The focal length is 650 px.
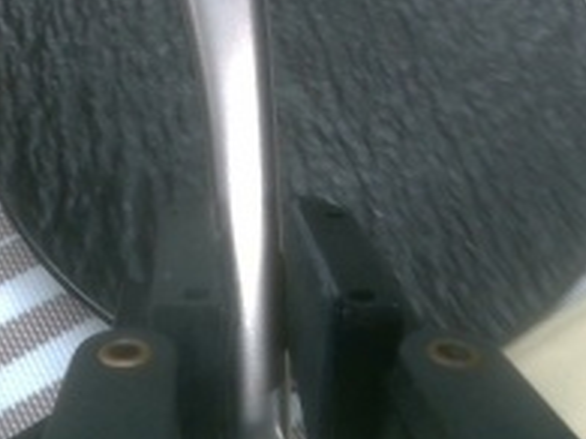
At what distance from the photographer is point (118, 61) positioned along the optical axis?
20.9 centimetres

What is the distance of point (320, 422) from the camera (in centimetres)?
8.0

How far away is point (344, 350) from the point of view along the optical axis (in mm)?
76

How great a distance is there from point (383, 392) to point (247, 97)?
0.046m

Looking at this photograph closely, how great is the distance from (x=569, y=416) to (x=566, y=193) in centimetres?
6.7

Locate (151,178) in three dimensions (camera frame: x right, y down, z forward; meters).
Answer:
(-0.044, -0.012, 0.197)

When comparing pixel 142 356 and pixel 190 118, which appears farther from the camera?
pixel 190 118

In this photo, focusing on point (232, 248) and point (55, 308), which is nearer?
point (232, 248)

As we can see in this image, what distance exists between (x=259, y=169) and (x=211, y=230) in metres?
0.011

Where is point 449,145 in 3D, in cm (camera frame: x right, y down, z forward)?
(5.0, -2.4, 22.4)

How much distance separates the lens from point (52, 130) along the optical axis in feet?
0.624

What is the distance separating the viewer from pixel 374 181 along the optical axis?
215 mm

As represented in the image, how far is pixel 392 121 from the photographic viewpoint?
0.225 m

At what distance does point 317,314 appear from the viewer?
0.081 metres

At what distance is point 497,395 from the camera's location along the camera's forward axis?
68mm

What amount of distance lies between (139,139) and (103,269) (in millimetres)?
47

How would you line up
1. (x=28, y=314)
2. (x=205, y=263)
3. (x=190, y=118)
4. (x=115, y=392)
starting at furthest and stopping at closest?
1. (x=190, y=118)
2. (x=28, y=314)
3. (x=205, y=263)
4. (x=115, y=392)

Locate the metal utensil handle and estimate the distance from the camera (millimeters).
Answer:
(226, 106), 98 millimeters
